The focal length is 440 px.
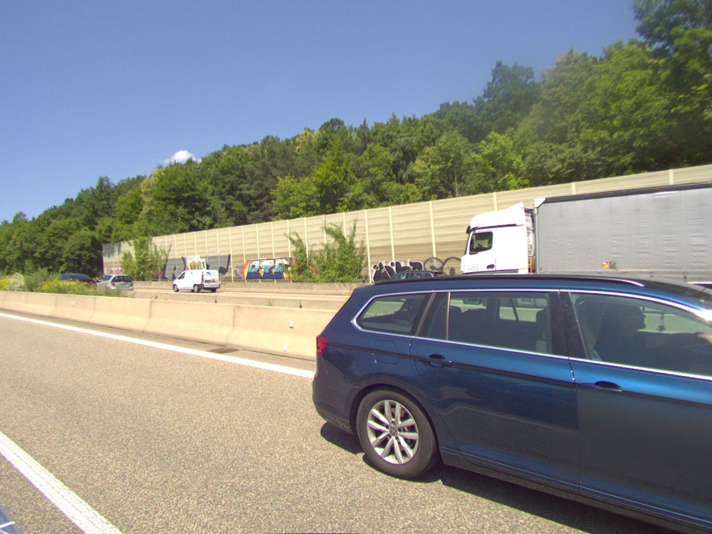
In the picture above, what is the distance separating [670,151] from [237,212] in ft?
175

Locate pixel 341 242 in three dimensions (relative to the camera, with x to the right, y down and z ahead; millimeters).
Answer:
(-1119, -1740, 32677)

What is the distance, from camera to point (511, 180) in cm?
3230

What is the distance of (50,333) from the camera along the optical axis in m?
11.4

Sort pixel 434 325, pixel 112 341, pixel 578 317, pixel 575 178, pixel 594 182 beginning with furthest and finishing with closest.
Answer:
1. pixel 575 178
2. pixel 594 182
3. pixel 112 341
4. pixel 434 325
5. pixel 578 317

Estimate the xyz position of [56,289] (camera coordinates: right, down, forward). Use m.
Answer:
(-12.00, 0.87, 16.95)

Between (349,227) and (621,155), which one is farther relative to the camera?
(349,227)

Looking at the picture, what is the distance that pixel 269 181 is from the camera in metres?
65.4

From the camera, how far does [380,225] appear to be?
30711 millimetres

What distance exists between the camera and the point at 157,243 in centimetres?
4977

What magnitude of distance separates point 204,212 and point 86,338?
154 feet

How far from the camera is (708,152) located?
2333 cm

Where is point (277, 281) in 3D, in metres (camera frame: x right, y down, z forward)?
(-6.71, 1.18, 37.22)

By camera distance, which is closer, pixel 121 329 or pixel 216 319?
pixel 216 319

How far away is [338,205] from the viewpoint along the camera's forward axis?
4576 centimetres

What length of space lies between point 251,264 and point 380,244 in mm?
14011

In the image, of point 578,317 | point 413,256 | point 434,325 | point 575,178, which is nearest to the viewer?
point 578,317

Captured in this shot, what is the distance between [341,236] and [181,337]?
23552mm

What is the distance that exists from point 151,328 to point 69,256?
73.7 metres

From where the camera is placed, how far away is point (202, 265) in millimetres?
44232

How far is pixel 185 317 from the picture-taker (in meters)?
9.92

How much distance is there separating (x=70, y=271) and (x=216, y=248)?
48.4 meters
